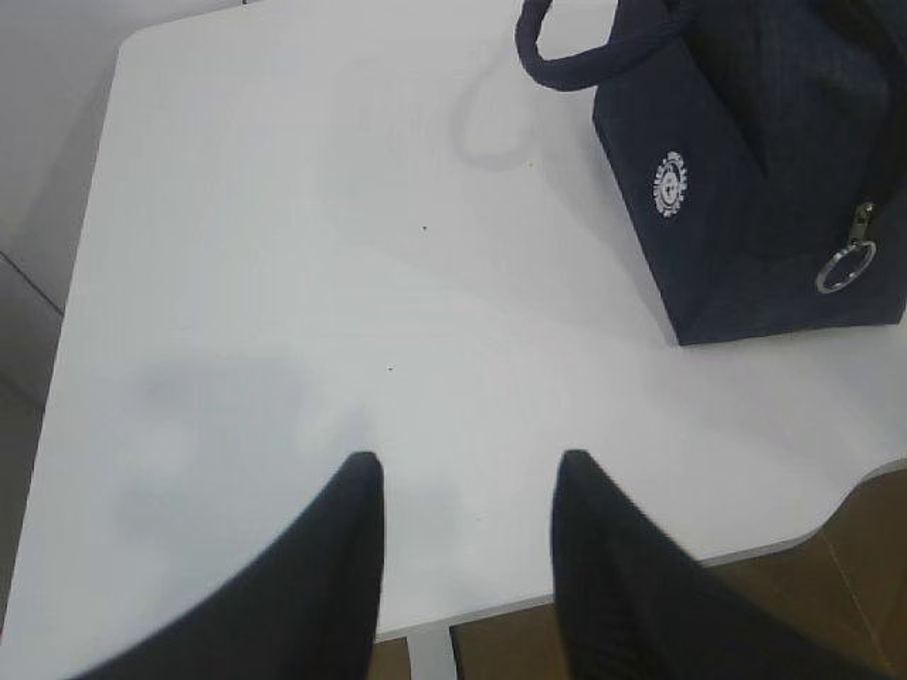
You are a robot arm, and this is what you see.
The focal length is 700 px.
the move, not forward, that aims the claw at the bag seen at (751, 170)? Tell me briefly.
About 122 mm right and 27 mm up.
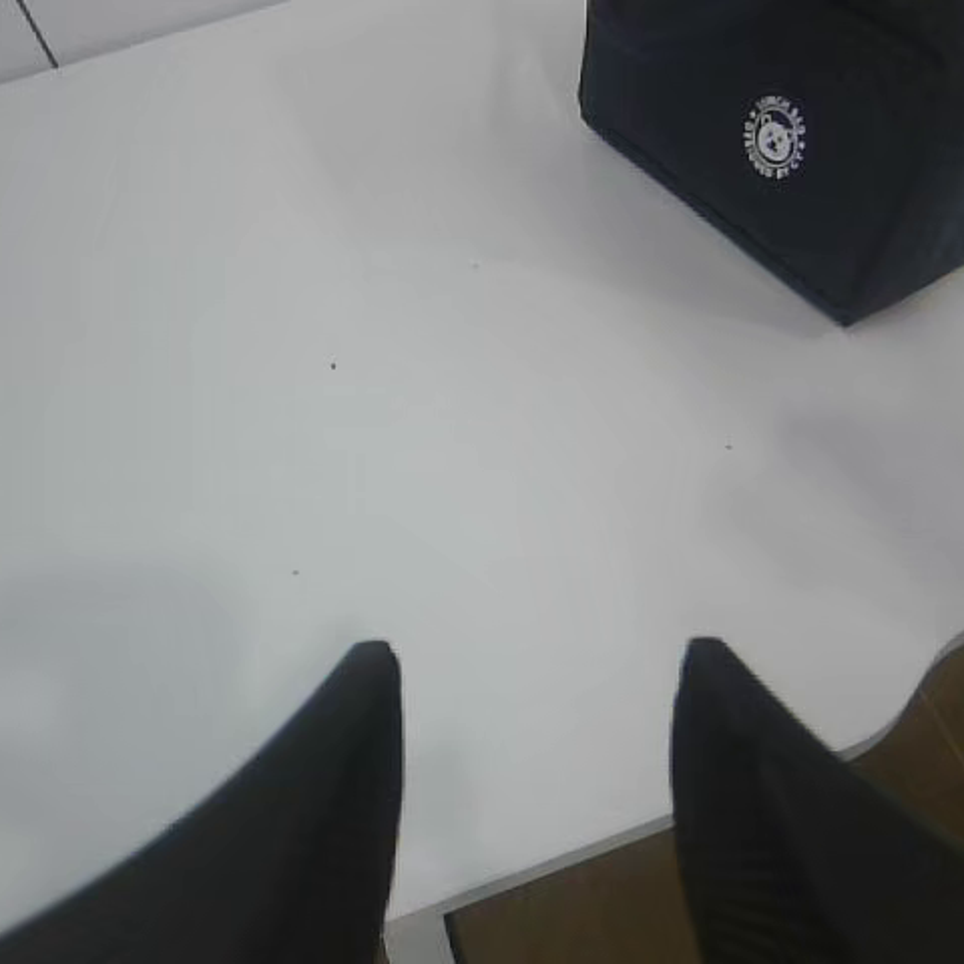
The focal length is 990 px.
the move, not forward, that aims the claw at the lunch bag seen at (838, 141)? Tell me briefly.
About 106 mm right and 52 mm up.
